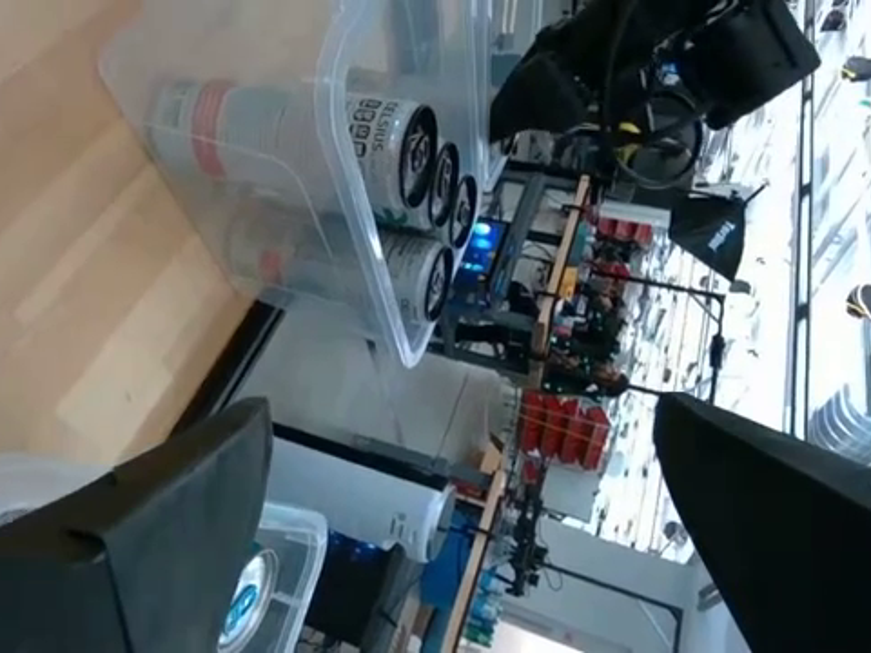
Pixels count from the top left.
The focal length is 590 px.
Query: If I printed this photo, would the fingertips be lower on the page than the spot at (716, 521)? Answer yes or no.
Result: No
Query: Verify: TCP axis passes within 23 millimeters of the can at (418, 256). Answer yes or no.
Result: No
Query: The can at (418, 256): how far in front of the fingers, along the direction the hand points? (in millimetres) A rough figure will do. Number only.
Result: 274
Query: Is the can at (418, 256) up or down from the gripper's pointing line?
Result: down
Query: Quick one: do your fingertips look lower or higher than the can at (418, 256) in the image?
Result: Lower
